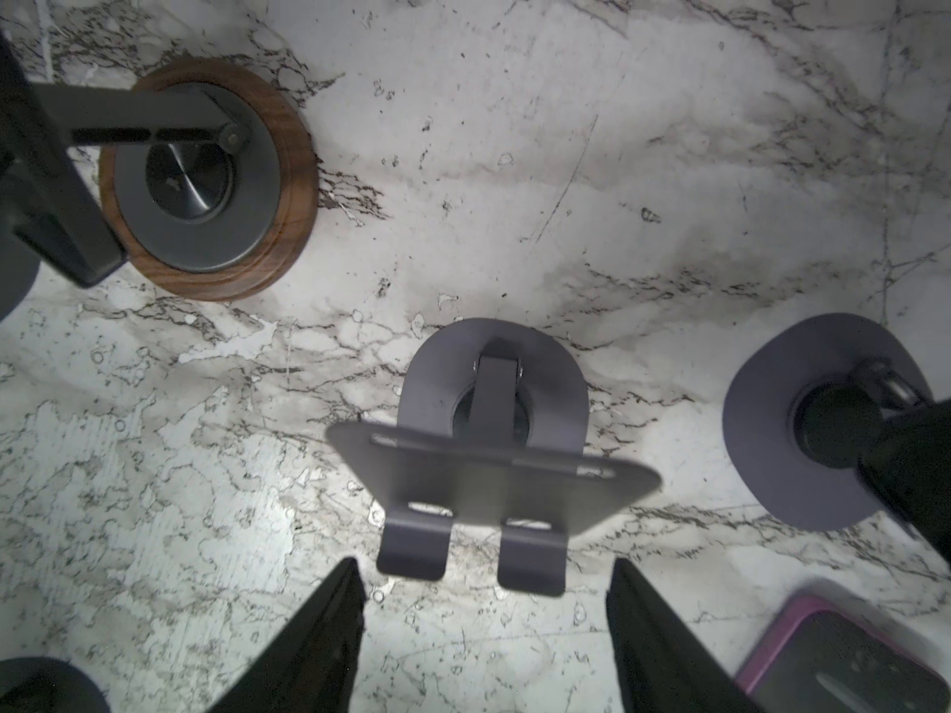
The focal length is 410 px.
> What's the camera depth reading for the purple-edged phone, in cm?
17.3
> what in-plane offset gets the end effector aligned with the purple-edged phone in the wrist cam view
Use cm. Count left and down as positive.
[-14.2, +10.2]
